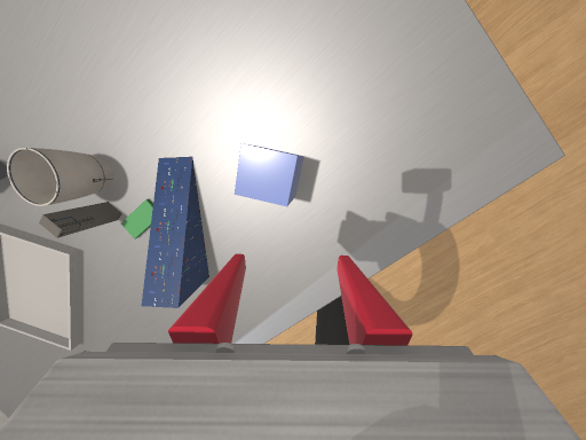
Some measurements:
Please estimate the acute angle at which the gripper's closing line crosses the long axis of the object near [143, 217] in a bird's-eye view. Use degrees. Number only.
38

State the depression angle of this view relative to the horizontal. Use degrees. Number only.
73

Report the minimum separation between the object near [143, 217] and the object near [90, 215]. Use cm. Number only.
0.9

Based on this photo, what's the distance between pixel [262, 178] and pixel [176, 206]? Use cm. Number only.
13.7

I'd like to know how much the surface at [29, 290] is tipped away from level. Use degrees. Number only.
0

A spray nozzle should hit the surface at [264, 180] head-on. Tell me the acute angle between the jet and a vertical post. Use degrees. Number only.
0

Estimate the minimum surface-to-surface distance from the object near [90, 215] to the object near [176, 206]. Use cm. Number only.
7.4

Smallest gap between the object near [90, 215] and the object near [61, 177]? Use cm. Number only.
0.9

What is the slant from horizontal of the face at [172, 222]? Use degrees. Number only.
24

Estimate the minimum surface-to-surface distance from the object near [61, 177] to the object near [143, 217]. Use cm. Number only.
4.7

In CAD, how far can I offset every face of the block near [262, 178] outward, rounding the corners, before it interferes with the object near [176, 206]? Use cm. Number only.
7.9

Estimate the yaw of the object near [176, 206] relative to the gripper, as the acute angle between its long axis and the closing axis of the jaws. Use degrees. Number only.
87

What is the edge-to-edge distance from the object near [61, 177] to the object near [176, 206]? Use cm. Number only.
7.2

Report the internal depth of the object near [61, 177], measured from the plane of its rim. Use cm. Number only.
7.4

